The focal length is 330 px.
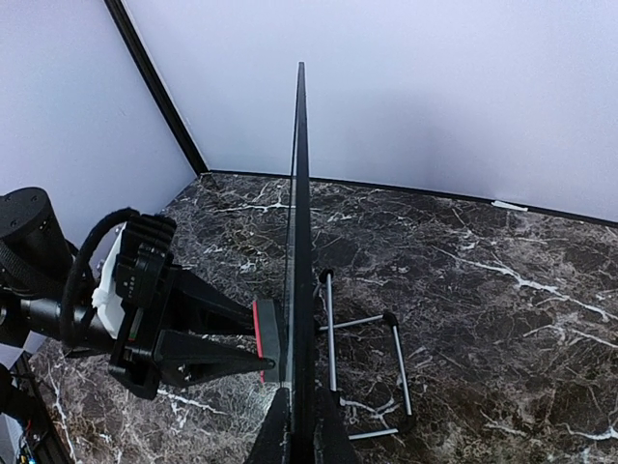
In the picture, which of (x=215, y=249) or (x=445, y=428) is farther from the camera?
(x=215, y=249)

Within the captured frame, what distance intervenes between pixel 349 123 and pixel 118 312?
51.3 centimetres

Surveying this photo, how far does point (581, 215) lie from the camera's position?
41.3cm

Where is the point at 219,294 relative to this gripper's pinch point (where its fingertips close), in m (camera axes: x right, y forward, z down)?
(-0.059, 0.139, -0.008)

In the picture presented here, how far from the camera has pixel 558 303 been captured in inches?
12.76

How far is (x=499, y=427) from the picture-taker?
25.8 centimetres

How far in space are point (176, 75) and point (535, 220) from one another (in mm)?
841

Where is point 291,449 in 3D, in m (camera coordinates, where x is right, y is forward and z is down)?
(-0.002, 0.068, 0.052)

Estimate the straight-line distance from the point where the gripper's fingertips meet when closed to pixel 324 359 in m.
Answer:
0.317

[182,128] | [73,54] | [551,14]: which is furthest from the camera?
[182,128]

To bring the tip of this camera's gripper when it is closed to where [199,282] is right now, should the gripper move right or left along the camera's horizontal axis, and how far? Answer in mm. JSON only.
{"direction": "left", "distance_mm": 74}

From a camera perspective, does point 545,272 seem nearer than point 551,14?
No

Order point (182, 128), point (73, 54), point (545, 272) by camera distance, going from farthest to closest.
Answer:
1. point (182, 128)
2. point (73, 54)
3. point (545, 272)

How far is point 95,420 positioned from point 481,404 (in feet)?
1.824

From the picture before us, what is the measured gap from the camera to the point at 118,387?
1.475ft

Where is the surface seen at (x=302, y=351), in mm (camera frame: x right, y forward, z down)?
(1, 84, 31)

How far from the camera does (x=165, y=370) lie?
196 millimetres

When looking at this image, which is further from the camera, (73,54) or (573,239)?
(73,54)

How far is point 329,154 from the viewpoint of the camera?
2.162 feet

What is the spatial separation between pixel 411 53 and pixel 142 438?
68.2cm

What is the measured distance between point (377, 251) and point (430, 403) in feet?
0.805

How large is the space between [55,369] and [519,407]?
789 mm

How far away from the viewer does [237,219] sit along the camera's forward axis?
68.3 centimetres

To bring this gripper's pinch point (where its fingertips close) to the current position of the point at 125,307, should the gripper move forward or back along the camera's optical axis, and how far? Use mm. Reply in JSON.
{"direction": "forward", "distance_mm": 94}

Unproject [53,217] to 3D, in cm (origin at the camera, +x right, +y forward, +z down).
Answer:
(-17.3, 18.7, -1.1)

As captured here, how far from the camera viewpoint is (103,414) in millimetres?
414

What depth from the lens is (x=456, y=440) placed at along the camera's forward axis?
10.56 inches
